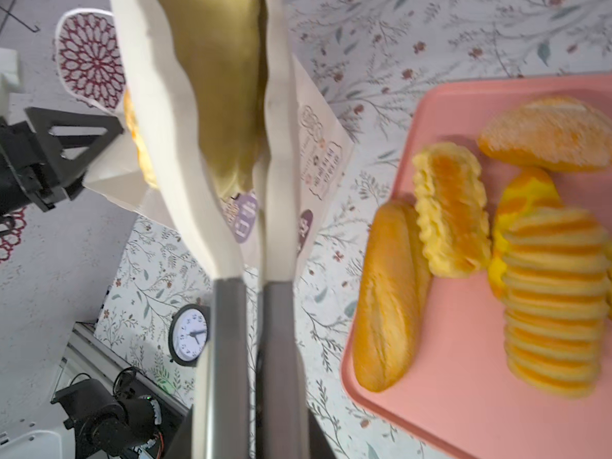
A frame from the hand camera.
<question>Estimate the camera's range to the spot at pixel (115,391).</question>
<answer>22.0 in</answer>
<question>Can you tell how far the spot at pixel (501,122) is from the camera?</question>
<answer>15.5 in</answer>
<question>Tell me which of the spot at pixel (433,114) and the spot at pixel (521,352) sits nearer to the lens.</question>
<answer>The spot at pixel (521,352)</answer>
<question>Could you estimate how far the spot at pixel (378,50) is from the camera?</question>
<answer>21.4 in</answer>
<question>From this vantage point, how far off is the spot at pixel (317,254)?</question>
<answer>19.2 in</answer>
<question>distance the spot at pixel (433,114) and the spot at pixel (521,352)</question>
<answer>10.9 in</answer>
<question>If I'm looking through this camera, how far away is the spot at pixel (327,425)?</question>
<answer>16.4 in</answer>
